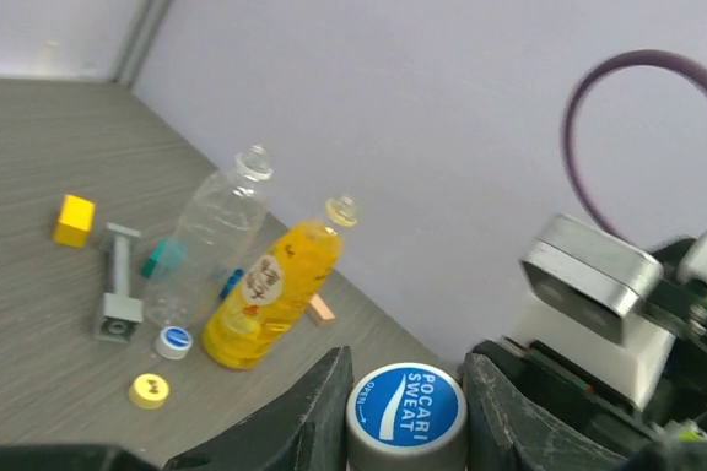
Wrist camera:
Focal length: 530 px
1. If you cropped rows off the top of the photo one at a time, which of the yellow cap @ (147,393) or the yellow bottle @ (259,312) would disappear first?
the yellow bottle
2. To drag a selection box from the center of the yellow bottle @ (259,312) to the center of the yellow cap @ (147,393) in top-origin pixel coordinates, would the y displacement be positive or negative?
positive
